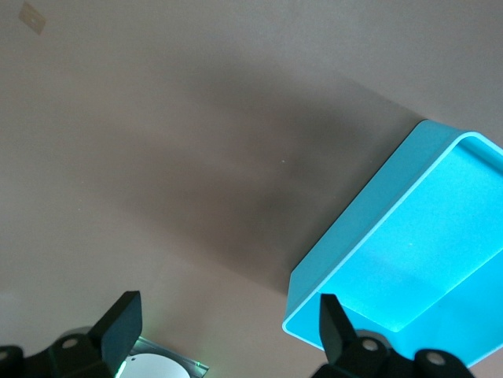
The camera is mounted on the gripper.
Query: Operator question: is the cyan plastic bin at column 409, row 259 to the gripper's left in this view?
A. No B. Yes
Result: A.
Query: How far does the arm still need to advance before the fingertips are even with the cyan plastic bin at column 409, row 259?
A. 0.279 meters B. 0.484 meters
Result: A.
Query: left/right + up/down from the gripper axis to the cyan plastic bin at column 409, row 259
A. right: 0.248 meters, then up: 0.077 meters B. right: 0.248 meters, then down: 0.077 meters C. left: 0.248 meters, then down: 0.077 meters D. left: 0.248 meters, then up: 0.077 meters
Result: B.
